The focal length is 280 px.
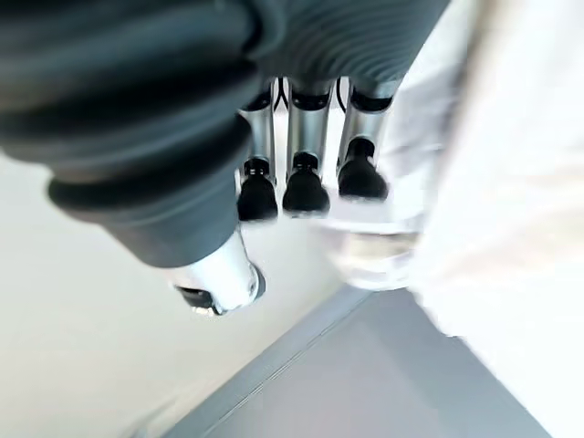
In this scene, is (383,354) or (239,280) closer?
(239,280)

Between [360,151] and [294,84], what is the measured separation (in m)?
0.046

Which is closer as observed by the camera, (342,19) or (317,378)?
(342,19)

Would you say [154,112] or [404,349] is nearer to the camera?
[154,112]

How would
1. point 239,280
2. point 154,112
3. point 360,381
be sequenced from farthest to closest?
point 360,381
point 239,280
point 154,112

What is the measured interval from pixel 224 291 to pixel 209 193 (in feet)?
0.342

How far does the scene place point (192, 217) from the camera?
0.303 ft

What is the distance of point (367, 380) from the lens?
1101 mm

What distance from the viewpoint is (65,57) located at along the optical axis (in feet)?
0.146

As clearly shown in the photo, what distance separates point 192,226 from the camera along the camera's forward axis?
102mm

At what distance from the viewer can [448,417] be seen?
0.991 meters

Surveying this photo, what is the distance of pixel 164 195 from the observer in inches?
2.66

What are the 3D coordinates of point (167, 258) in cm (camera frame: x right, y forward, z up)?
(-5.0, 11.8, -1.2)

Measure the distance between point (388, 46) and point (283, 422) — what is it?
1297 millimetres

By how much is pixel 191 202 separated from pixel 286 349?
1.235m

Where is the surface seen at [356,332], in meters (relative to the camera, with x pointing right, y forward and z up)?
(0.310, 1.198, -0.447)

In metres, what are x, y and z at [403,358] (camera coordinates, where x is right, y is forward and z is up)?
(0.481, 1.116, -0.519)

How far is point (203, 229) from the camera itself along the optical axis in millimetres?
110

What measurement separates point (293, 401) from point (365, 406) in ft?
0.924

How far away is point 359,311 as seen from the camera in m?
1.244

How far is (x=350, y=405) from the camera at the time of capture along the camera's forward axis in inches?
42.14

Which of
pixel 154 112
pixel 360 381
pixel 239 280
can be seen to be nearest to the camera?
pixel 154 112
